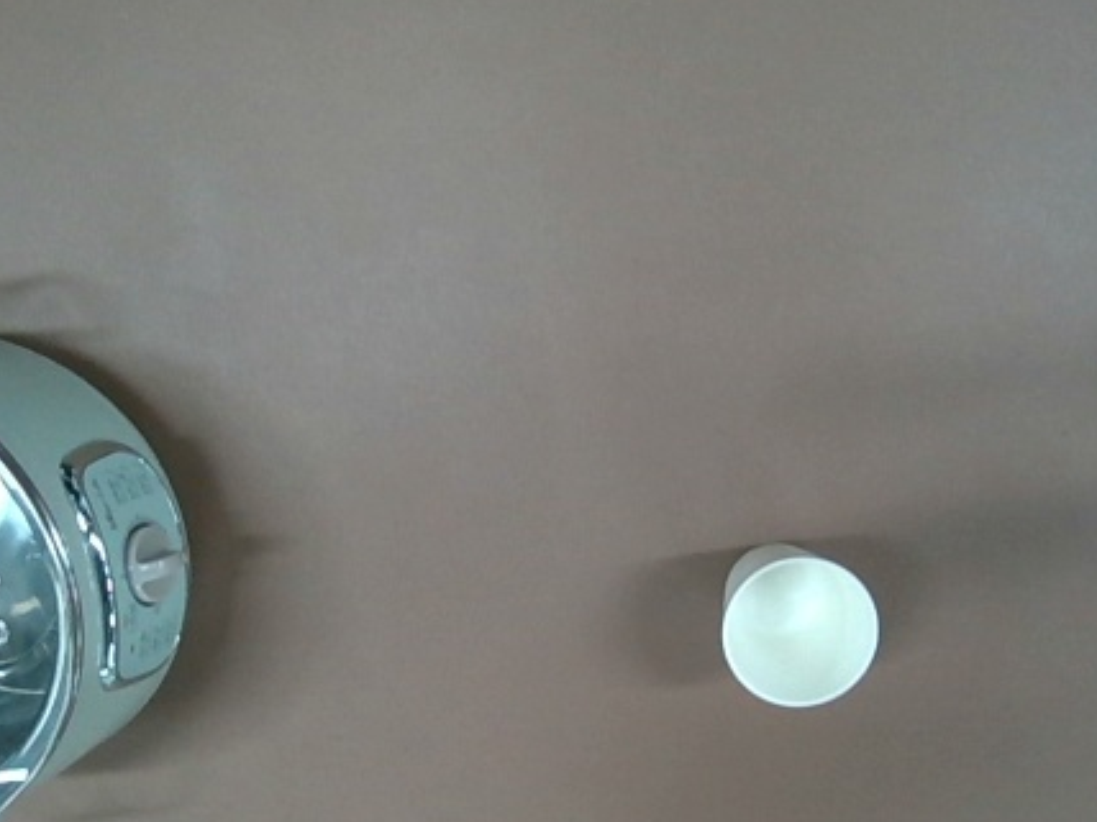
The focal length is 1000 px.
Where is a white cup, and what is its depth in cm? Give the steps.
Position in the image: (821, 636)
Opposite edges: (800, 549), (800, 705)
Apparent size = 705 - 549 = 156 px
Actual size ≈ 8.1 cm
Depth = focal length × actual size / apparent size = 1000 × 8.1 / 156 = 51.9 cm
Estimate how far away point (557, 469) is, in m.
0.563
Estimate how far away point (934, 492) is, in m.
0.561
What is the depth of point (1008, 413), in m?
0.551
